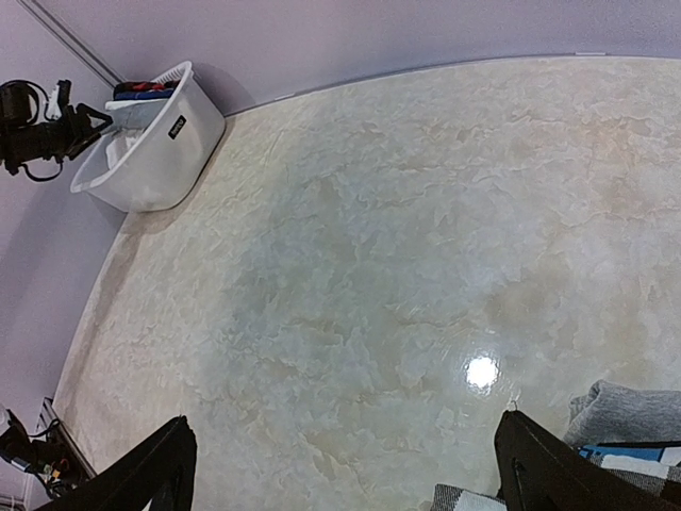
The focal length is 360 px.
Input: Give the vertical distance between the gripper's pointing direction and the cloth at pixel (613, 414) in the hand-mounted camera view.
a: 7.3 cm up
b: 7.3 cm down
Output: b
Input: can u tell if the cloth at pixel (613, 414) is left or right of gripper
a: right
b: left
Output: a
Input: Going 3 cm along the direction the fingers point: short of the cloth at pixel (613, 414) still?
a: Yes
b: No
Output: a
